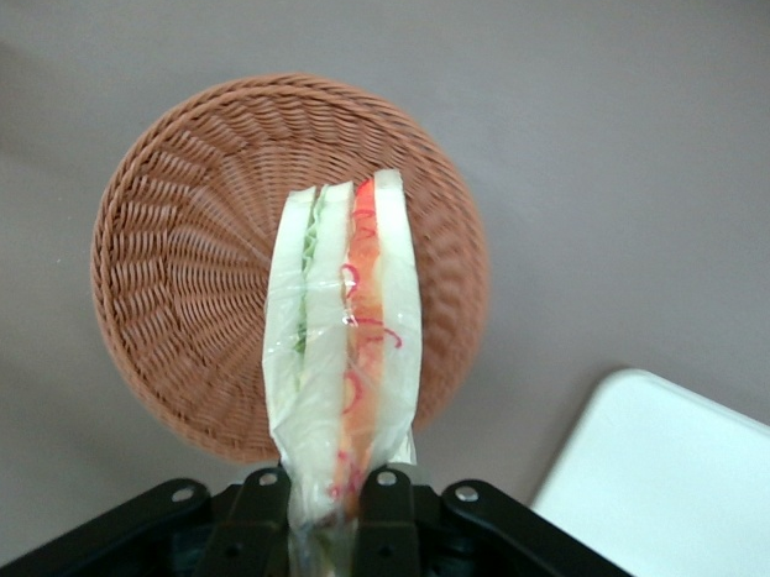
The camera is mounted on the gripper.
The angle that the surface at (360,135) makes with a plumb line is 27°.
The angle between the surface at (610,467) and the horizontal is 0°.
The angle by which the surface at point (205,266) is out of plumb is 90°.
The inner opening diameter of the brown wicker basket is 26.9 cm.
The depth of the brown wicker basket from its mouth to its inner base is 4.6 cm.
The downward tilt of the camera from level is 82°.
